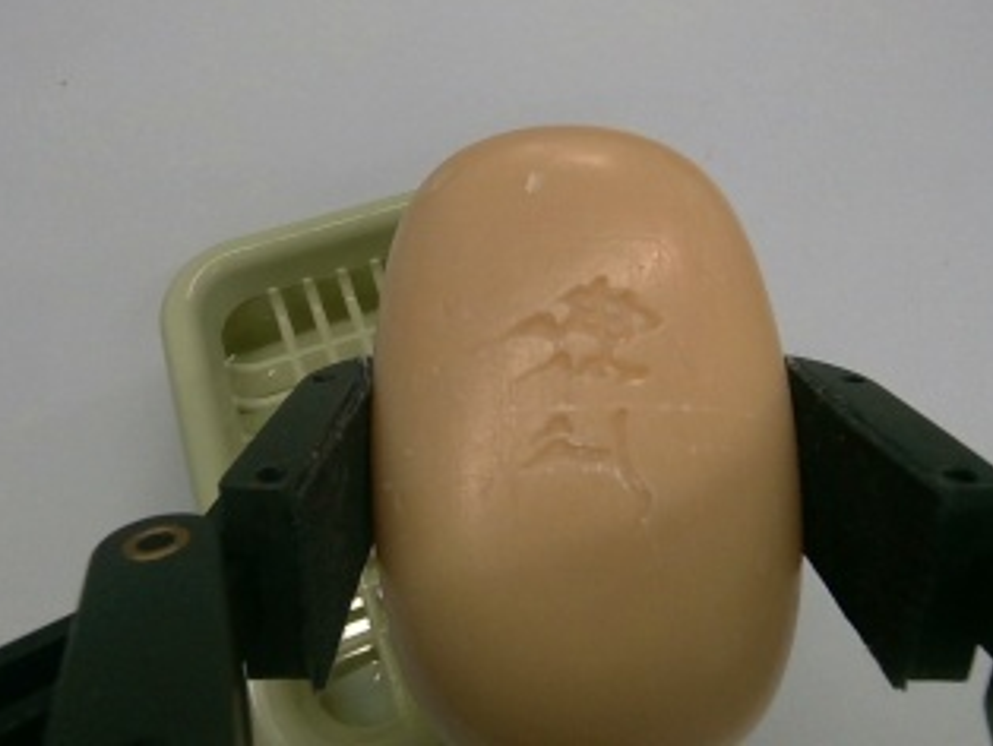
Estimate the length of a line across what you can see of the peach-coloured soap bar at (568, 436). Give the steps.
True size ≈ 5.1 cm
Edges: (374, 436), (792, 436)
Apparent size = 792 - 374 = 418 px
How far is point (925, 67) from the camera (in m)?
0.254
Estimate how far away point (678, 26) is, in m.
0.255
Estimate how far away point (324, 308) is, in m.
0.176
